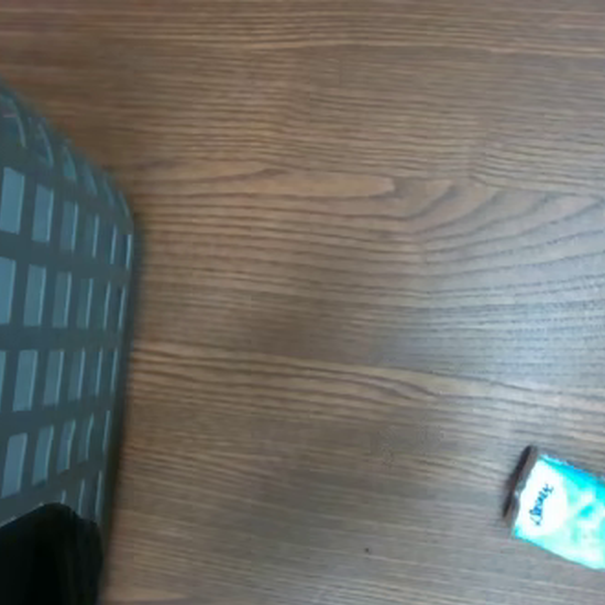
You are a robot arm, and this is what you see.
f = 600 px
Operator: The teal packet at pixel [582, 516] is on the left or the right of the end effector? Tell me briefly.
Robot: Right, as far as I can tell.
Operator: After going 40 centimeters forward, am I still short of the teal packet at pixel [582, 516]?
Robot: No.
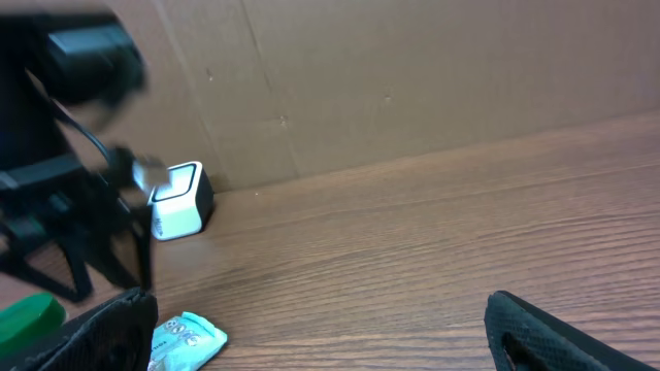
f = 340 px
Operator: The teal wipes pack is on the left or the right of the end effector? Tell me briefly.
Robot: Left, as far as I can tell.
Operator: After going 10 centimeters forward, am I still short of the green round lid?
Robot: Yes.
